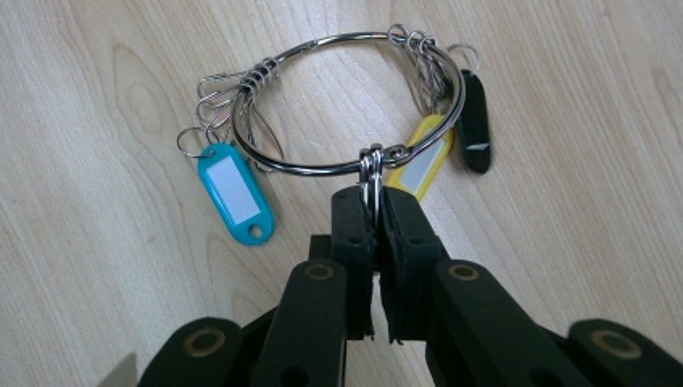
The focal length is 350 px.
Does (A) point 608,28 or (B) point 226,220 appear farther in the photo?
(A) point 608,28

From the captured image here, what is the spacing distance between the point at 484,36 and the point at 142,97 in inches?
6.28

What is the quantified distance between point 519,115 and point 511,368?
143mm

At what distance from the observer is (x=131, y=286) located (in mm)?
155

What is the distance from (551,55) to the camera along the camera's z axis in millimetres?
163

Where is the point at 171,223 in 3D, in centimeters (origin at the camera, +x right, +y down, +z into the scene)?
(-7.6, 1.4, 15.6)

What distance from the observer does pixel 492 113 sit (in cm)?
16.2

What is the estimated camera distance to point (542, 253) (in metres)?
0.161

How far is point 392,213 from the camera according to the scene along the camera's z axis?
9.3cm

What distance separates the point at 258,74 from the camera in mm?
157

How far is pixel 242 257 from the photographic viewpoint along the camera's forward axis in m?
0.157

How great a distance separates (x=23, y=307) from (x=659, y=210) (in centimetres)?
29.2

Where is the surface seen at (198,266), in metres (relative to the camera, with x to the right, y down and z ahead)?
(-0.063, 0.033, 0.156)

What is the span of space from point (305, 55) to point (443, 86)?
6.5cm

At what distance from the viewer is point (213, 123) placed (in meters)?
0.158
